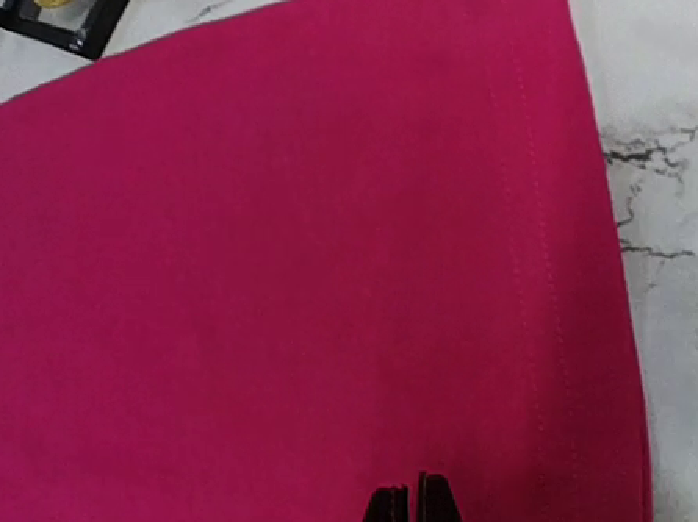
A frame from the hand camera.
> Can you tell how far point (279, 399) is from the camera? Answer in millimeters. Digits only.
126
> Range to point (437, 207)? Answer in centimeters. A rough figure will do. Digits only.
12
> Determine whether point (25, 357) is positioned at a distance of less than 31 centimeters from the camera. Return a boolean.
True
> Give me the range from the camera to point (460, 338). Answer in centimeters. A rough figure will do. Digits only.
11
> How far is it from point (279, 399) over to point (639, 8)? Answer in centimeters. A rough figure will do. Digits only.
13
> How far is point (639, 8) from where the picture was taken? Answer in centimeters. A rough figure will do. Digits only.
10
